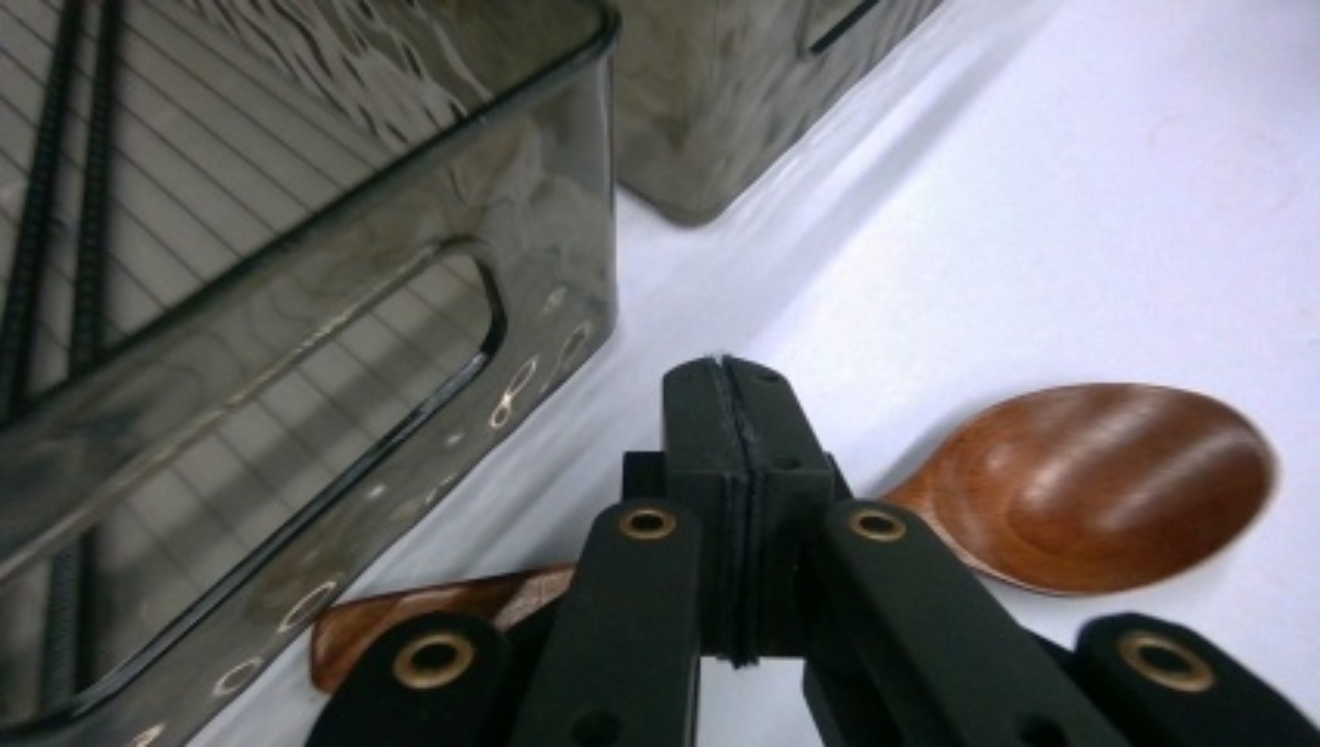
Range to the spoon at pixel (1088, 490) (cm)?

13.2 centimetres

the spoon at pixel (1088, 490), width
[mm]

42 millimetres

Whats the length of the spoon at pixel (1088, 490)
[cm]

7.1 centimetres

